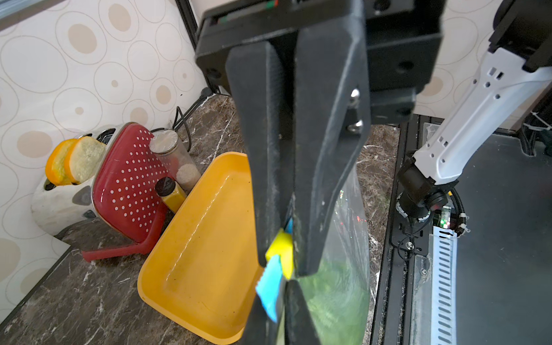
Comparing the point at <41, 293> and the zipper strip @ <269, 288>, the more distant object is the point at <41, 293>.
Comparing the point at <502, 79> and the point at <449, 217>, the more distant object is the point at <449, 217>.
Comparing the point at <279, 248> and the point at <462, 209>, the more distant object is the point at <462, 209>.
A string stretched from the point at <502, 79> to the point at <279, 248> would measure fourteen inches.
Seen from the camera, the point at <198, 208> lies at a depth of twenty-two inches.
The point at <120, 239> and the zipper strip @ <269, 288> are twenty-two inches apart.
In camera coordinates, the point at <120, 239> has a depth of twenty inches.
